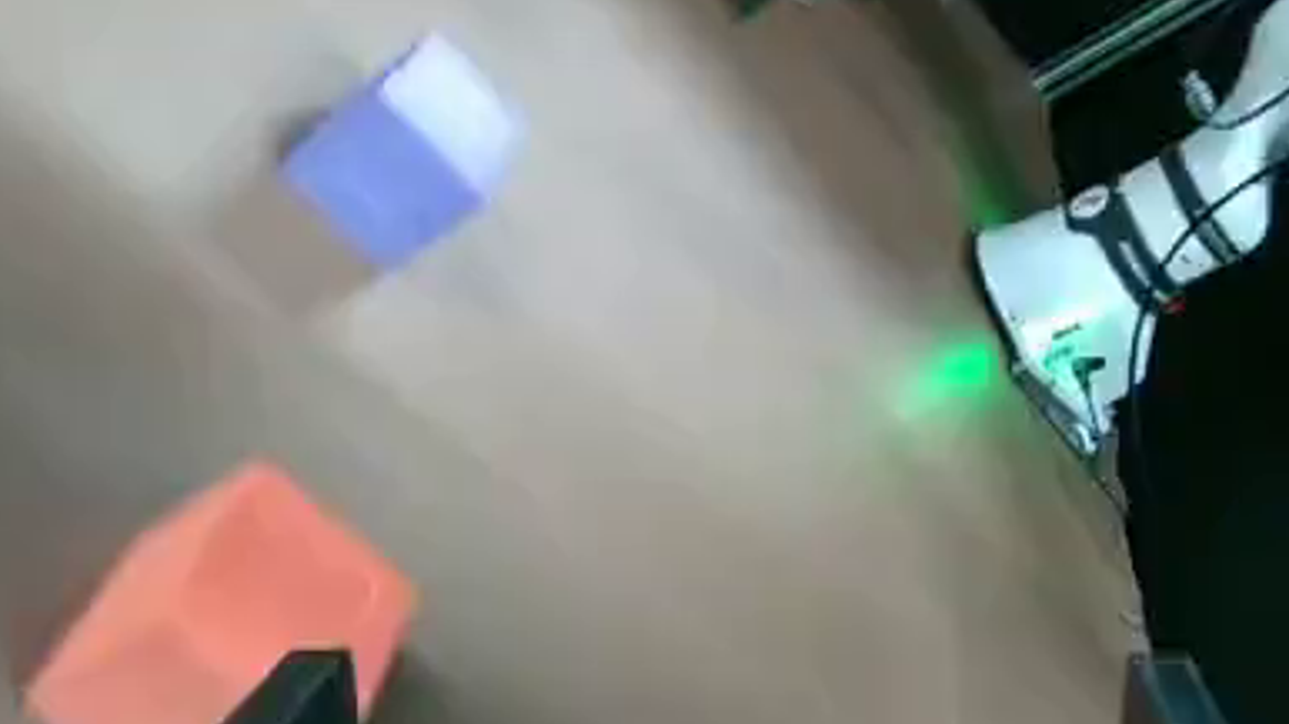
(1) How big is the purple block at (415, 151) along its longest side, in m? Tell me briefly.
Solution: Around 0.083 metres long.
(2) To pick up the purple block at (415, 151), how wide is it across, in m? Tell me briefly.
Solution: Probably around 0.059 metres.
(3) Which of the purple block at (415, 151) and the orange foam block at (252, 572) is at the front, depth-wise? Answer in a sentence.
Solution: The orange foam block is nearer.
